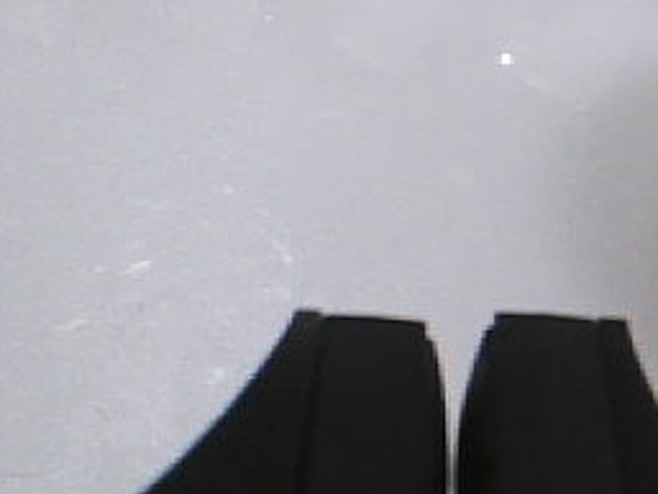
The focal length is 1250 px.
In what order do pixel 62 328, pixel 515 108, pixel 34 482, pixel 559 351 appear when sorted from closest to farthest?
pixel 559 351 → pixel 34 482 → pixel 62 328 → pixel 515 108

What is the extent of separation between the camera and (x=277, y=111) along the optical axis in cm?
52.0

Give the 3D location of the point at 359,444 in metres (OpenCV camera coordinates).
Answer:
(0.002, 0.015, 0.095)

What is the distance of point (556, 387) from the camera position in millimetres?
102

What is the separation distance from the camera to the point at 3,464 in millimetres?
398

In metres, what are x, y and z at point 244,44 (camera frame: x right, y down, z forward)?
(-0.037, -0.089, 0.553)

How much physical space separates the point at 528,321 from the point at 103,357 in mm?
326

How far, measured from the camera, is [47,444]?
15.88 inches

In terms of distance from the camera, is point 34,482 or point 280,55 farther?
point 280,55

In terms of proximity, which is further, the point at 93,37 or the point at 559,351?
the point at 93,37

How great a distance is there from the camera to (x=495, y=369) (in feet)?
0.349

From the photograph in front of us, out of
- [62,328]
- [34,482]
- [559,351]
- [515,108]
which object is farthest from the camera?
[515,108]

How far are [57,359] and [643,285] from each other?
205 mm

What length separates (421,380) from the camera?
0.344 ft

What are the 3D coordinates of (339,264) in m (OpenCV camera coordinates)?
(0.004, 0.006, 0.457)

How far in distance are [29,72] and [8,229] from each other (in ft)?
0.312

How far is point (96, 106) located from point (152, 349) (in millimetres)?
134

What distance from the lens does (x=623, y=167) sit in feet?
1.640

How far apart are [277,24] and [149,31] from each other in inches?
2.21

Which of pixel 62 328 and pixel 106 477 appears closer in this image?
pixel 106 477

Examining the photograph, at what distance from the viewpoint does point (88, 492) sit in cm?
39.2

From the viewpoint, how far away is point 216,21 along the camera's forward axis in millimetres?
565
